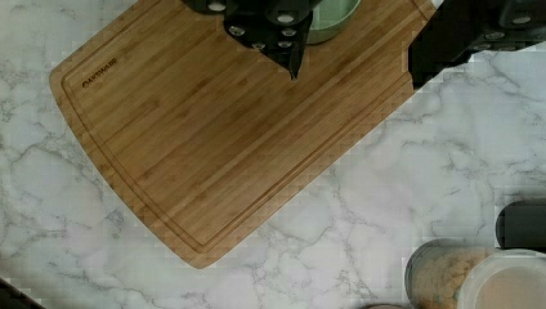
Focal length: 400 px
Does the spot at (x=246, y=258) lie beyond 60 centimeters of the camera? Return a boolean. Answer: false
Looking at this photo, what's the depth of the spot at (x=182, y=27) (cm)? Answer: 47.9 centimeters
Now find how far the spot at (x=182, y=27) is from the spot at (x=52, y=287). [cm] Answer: 33.8 centimeters
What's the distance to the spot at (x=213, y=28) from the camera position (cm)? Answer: 47.9 centimeters
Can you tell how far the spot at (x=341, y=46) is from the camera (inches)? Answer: 18.6 inches
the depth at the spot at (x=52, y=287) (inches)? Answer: 17.9 inches
